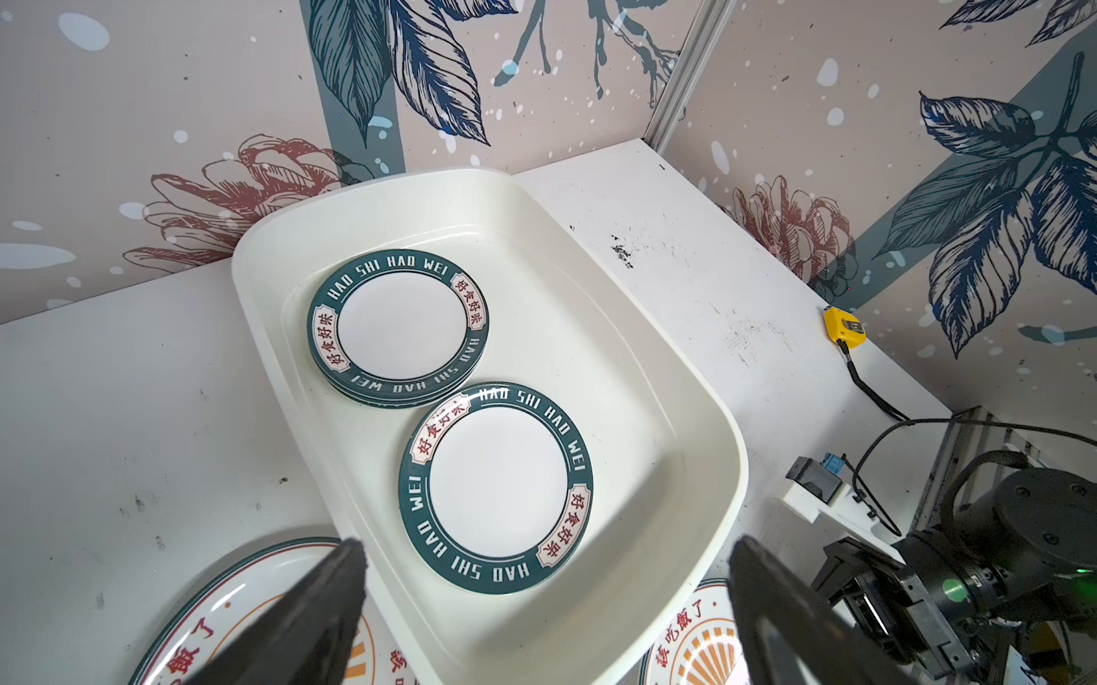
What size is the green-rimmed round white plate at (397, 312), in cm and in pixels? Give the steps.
Actual span ≈ 17.9 cm
Edge pixels: (308, 333), (488, 322)
Span in pixels = √((488 - 308)² + (333 - 322)²) = 180 px
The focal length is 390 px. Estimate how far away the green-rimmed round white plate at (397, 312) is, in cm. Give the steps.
Depth = focal length · actual span / span in pixels = 390 · 17.9 / 180 = 38.8 cm
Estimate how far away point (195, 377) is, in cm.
36.1
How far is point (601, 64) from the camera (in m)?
0.630
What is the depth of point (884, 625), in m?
0.303
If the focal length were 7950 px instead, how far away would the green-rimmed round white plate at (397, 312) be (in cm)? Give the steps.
Depth = focal length · actual span / span in pixels = 7950 · 17.9 / 180 = 790.6 cm
